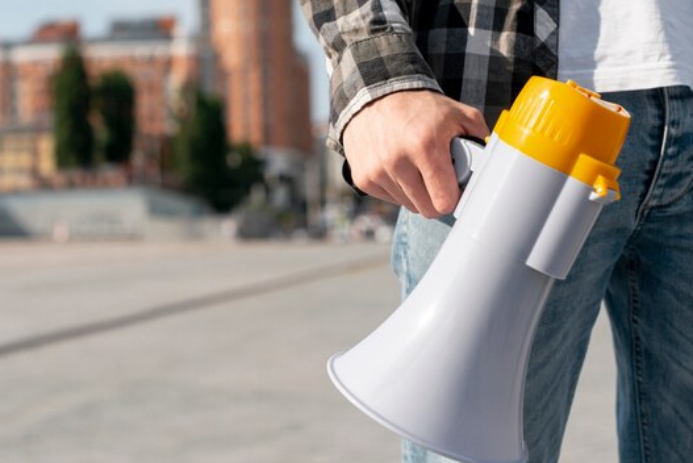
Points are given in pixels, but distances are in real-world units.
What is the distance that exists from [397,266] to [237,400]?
3016 millimetres

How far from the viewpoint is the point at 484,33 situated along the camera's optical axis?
1082mm

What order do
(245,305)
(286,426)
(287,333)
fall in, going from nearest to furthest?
(286,426) → (287,333) → (245,305)

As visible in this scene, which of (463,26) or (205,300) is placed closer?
(463,26)

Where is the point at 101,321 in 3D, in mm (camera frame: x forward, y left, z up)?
(7050, 1791, -659)

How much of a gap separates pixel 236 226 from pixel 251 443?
43.0 meters

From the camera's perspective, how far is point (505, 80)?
108 centimetres

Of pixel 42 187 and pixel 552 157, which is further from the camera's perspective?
pixel 42 187

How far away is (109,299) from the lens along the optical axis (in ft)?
30.2

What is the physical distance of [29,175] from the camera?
73080 mm

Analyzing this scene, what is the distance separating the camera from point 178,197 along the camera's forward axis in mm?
56888

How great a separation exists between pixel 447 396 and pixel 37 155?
3232 inches

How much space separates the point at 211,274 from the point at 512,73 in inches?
487

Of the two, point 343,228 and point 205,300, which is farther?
point 343,228

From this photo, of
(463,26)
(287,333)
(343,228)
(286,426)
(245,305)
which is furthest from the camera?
(343,228)

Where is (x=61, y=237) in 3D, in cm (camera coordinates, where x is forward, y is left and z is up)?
(4828, 1430, -30)

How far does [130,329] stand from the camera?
6675 millimetres

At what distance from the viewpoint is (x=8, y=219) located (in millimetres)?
50836

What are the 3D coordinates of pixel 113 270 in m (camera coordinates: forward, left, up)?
(15.47, 3.73, -0.62)

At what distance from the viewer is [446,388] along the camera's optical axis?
0.88 metres

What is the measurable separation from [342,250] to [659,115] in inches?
891

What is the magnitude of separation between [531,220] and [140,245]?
3560cm

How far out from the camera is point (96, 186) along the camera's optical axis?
5760 cm
